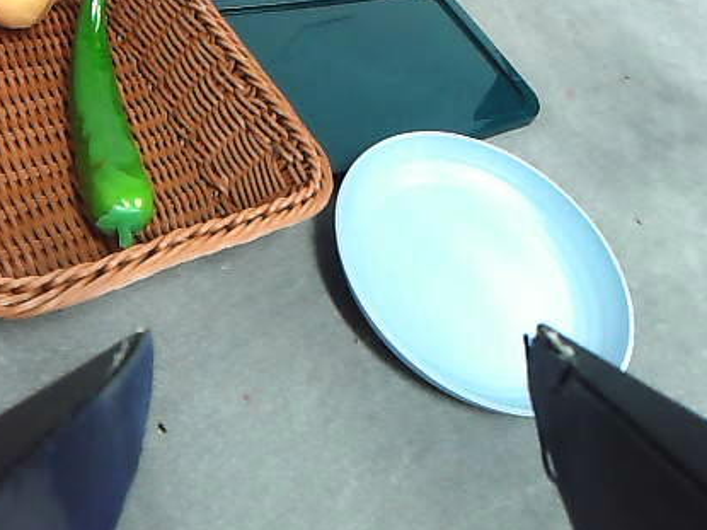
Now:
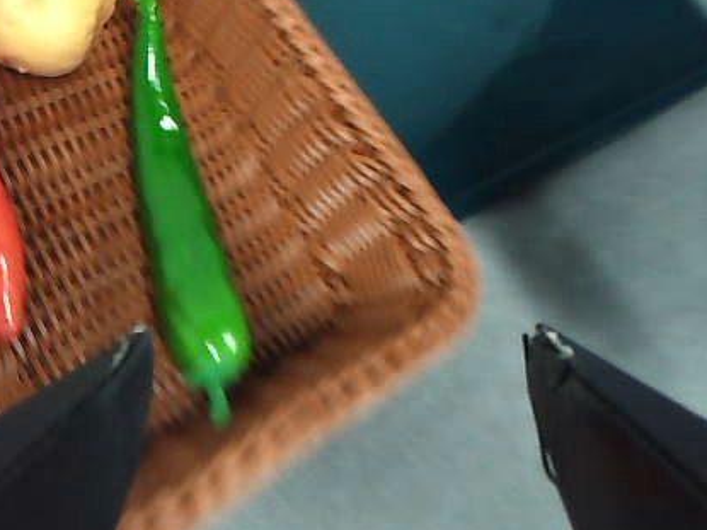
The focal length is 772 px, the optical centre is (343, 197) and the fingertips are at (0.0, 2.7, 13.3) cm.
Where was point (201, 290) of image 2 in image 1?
[119, 164]
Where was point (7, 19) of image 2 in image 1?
out of view
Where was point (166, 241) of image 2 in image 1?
[93, 134]
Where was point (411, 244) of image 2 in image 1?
[283, 157]
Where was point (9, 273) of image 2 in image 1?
out of view
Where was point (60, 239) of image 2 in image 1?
[3, 139]
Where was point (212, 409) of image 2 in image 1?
[121, 242]
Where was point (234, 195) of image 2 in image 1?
[147, 133]
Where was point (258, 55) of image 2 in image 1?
[175, 32]
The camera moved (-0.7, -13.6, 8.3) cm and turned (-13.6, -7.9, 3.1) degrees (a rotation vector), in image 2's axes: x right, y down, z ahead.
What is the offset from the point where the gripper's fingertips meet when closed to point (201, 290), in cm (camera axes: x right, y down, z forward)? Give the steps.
In image 1: (119, 164)
Lens distortion: small
Without the rotation = (119, 164) rotated by (13.6, 7.9, -3.1) degrees = (219, -12)
Disparity in y = -12 - 290 = -302 px
Pixels from centre = -12 - 197 = -209 px
Depth = (focal length * move down - pixels from centre * move ahead) / disparity = (772 * (-13.6) - (-209) * 8.3) / (-302) = (-10499.2 - (-1734.7)) / (-302) = -8764.5 / (-302) = 29.0 cm
Right of the camera = (x - centre x) * depth / focal length = (201 - 343) * 29.0 / 772 = -5.3 cm
Down from the camera = (y - centre y) * depth / focal length = (290 - 197) * 29.0 / 772 = 3.5 cm
Offset = (right, down, depth) - fingertips = (-5.3, 3.5, 29.0) - (0.0, 2.7, 13.3) = (-5.3, 0.8, 15.7) cm
Between the fingers? no
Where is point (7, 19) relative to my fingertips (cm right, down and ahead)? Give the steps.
In image 1: out of view, so can't triangulate
Estimated depth ≈ 30.9 cm
Right of the camera ≈ -13.3 cm
Down from the camera ≈ -7.1 cm
Offset = (right, down, depth) - fingertips = (-13.3, -7.1, 30.9) - (0.0, 2.7, 13.3) = (-13.3, -9.8, 17.6) cm
Between the fingers? no
